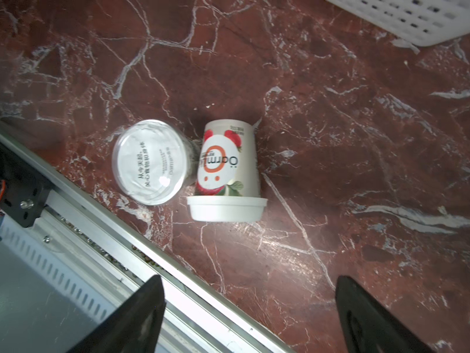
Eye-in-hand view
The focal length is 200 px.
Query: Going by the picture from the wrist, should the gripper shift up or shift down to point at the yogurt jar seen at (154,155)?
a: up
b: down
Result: a
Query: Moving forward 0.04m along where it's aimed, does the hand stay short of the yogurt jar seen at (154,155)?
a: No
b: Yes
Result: b
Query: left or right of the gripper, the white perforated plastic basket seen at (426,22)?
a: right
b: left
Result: a
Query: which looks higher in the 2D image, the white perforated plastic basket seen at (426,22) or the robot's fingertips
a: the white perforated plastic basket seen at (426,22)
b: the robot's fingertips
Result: a
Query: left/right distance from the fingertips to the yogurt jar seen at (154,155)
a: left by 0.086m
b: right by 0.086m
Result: a
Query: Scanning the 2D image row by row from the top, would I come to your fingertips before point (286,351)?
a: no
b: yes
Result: b
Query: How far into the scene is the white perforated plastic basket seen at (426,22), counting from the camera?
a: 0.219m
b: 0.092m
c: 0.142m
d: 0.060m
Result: c
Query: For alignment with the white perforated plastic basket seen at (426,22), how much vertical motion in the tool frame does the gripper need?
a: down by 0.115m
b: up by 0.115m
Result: b
